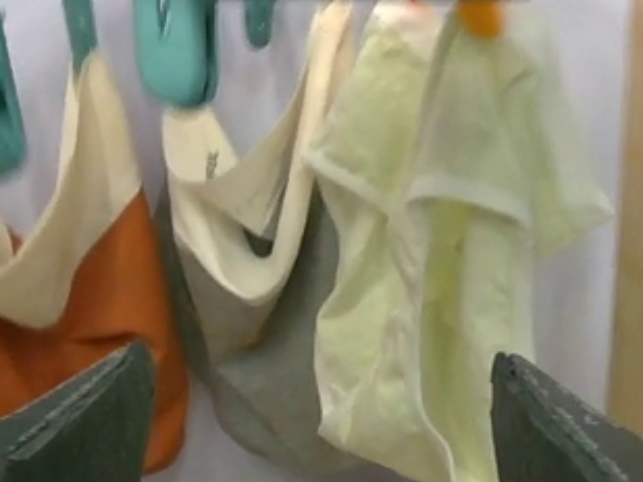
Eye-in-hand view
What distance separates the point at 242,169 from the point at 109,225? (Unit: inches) 4.2 in
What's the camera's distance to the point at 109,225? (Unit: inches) The depth is 19.7 in.
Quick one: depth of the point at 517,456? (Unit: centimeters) Depth: 12.4 cm.
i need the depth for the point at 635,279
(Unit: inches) The depth is 15.3 in.
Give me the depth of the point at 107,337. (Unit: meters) Its depth is about 0.525 m.
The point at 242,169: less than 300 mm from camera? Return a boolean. false
